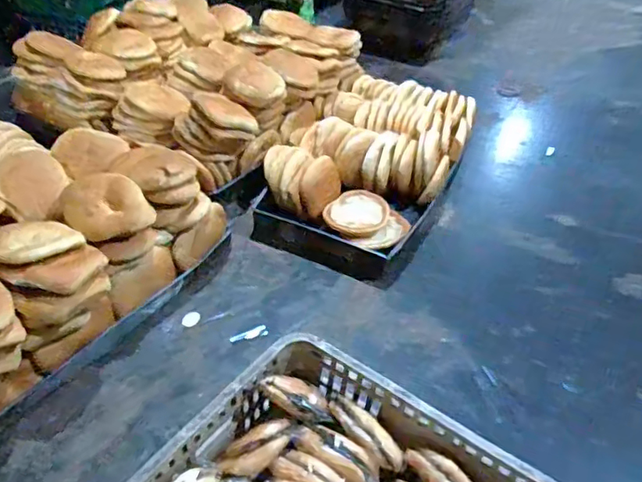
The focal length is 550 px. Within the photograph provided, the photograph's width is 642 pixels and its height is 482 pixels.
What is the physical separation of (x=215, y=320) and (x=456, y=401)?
529 mm

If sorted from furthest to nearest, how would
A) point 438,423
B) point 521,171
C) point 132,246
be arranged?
point 521,171 > point 132,246 > point 438,423

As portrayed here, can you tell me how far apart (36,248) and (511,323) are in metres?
0.97

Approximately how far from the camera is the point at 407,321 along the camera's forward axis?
1237mm

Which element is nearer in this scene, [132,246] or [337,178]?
[132,246]

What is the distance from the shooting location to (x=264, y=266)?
1290 millimetres

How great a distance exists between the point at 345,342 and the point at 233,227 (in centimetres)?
40.9

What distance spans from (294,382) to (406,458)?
0.21m

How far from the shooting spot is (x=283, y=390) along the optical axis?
85.1cm

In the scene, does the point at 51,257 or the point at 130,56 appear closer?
the point at 51,257

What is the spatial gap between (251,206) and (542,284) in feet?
2.45

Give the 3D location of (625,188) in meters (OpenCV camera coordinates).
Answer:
(1.040, -0.178, 1.917)

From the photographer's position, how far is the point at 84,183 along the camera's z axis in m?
1.07

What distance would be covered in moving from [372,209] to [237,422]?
0.71m

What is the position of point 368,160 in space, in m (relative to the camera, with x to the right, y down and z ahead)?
(0.127, -0.217, 1.496)

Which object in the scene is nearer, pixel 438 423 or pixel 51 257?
pixel 438 423

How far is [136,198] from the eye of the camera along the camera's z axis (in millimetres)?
1047

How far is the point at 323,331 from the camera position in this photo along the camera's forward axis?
3.886ft

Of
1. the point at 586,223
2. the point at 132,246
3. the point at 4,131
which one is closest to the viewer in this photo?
the point at 132,246

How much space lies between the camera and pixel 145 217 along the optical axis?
3.441ft

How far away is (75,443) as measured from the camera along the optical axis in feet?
3.08

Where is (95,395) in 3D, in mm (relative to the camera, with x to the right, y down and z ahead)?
(-418, 287, 996)

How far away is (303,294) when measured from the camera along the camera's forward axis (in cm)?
125.8
